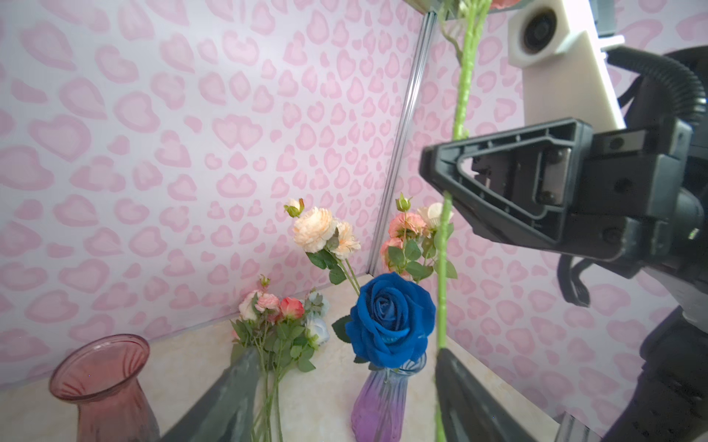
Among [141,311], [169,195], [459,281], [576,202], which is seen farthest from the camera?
[459,281]

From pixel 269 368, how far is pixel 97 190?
20.07 inches

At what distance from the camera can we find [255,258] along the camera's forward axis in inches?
30.04

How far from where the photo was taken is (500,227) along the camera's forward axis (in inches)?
5.56

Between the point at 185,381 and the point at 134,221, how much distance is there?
1.145 ft

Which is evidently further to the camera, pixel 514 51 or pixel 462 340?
pixel 462 340

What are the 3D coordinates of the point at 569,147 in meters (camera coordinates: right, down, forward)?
(0.119, -0.036, 0.130)

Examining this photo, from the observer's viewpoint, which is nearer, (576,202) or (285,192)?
(576,202)

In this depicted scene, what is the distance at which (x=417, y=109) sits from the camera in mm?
925

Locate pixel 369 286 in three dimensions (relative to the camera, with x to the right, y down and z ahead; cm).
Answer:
(2.2, 5.5, 22.0)

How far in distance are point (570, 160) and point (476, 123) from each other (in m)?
0.762

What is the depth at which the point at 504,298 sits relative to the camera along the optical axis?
764 mm

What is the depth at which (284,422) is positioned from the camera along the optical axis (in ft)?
1.688

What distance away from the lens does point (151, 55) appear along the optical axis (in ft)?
1.570

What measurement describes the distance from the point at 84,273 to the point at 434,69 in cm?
110.1

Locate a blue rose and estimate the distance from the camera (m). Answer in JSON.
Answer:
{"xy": [391, 318], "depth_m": 0.199}

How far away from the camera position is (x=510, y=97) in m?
0.712

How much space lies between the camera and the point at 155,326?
64.2 cm
